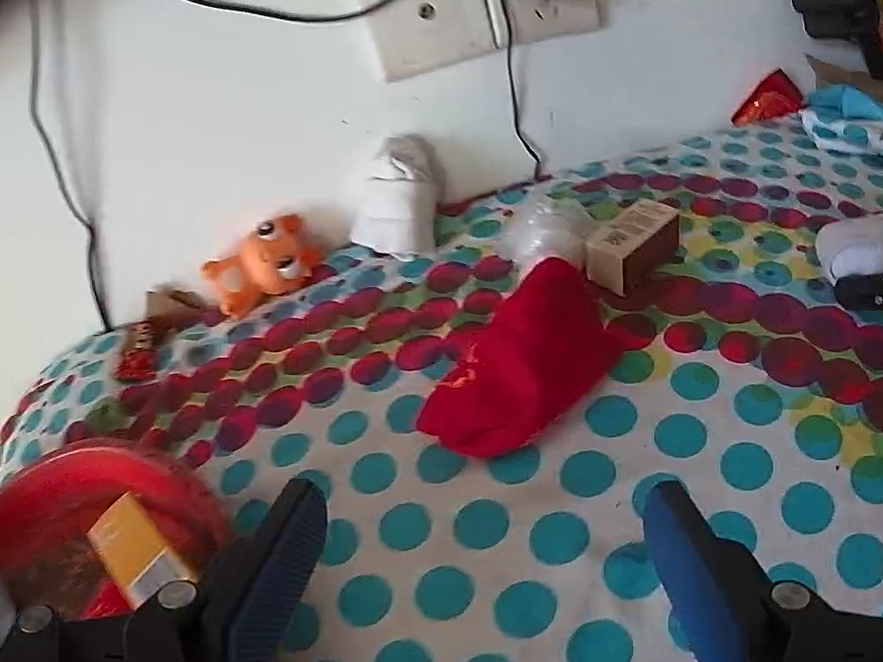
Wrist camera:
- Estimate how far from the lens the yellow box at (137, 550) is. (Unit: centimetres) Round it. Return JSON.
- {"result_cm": 18}
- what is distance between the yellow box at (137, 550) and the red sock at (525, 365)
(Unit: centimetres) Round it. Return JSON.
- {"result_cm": 19}
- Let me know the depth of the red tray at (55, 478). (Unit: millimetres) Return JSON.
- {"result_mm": 260}
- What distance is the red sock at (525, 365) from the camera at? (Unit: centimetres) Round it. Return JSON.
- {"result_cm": 22}
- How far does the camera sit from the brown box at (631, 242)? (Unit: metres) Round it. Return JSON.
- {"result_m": 0.30}
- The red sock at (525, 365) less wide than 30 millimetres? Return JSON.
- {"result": false}
